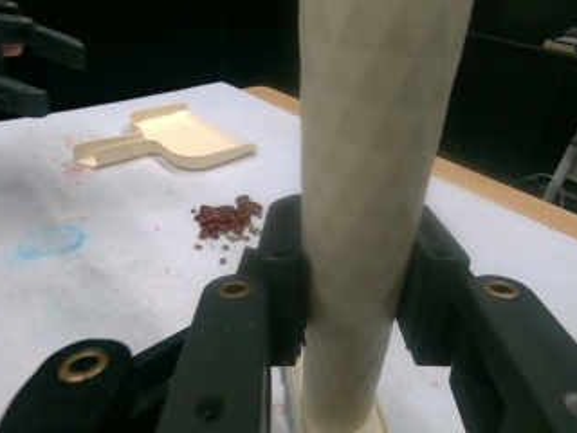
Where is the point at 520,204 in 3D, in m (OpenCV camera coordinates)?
(0.295, -0.015, 0.478)

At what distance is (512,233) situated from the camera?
1.292 feet

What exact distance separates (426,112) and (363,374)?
2.70 inches

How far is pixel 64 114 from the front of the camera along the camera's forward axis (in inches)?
22.80

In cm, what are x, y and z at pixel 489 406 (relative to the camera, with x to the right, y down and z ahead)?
(3.4, 3.2, 6.3)

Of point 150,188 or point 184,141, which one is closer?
point 150,188

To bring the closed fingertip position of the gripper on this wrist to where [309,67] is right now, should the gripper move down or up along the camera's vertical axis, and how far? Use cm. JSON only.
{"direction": "up", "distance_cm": 3.0}

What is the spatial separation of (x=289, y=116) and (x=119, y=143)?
0.852 ft

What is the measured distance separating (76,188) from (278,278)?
1.337 feet

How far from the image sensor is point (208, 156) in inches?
18.32

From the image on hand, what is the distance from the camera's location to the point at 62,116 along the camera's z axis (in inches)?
22.61

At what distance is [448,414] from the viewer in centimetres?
23.3

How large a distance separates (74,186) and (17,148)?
0.125 m

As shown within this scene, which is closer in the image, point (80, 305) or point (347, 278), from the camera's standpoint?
point (347, 278)

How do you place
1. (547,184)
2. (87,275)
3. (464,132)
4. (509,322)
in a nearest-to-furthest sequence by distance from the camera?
(509,322) < (87,275) < (547,184) < (464,132)

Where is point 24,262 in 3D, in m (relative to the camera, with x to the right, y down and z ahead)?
(-0.210, 0.037, 0.325)

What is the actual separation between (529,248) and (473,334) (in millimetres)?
373

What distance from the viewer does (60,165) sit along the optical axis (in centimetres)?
45.8

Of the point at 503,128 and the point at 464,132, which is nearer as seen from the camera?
the point at 503,128

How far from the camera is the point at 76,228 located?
1.201ft

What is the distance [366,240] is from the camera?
73mm

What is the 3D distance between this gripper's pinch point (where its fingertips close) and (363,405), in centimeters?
5.0

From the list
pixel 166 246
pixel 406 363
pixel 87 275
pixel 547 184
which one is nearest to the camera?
pixel 406 363

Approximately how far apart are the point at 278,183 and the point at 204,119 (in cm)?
20.8

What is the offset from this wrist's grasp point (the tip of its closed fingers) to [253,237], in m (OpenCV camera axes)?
(-0.048, 0.013, 0.256)

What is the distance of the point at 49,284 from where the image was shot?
307 millimetres

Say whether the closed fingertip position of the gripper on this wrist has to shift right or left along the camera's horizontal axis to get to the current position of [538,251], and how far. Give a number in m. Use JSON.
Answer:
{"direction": "right", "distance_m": 0.230}
